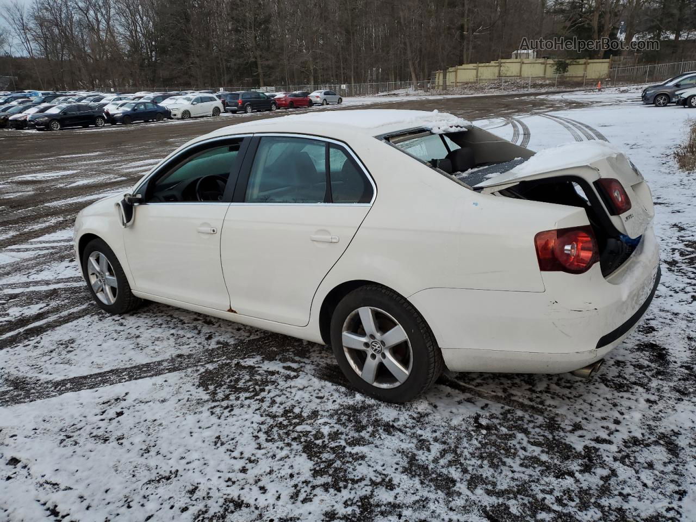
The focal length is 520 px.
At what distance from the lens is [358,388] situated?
3.20 metres

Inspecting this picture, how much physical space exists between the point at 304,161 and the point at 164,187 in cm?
141

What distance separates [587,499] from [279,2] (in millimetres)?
79660

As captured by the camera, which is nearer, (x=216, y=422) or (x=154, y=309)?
(x=216, y=422)

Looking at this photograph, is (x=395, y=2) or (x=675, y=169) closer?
(x=675, y=169)

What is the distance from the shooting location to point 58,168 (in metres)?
14.1

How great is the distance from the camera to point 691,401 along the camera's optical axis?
2.91 m

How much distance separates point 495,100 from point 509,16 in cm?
4619

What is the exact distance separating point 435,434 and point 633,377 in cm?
135

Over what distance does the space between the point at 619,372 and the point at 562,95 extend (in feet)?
134

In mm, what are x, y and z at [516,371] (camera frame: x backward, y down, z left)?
(-2732, 583, -887)

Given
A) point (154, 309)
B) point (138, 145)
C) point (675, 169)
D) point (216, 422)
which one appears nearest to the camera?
point (216, 422)

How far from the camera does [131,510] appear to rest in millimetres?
2375

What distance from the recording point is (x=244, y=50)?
73.5 m

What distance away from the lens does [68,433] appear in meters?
2.96

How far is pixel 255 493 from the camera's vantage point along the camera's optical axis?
244cm

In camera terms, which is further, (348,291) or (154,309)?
(154,309)

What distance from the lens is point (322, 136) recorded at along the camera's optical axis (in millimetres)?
3223

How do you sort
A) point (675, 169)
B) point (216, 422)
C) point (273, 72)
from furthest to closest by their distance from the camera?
1. point (273, 72)
2. point (675, 169)
3. point (216, 422)

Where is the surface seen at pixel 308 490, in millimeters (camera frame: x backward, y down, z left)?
(-2443, 1083, 186)

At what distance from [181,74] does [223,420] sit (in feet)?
272

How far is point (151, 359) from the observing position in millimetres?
3766

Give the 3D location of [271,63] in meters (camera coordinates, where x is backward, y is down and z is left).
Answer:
(-71.38, -27.15, 10.60)
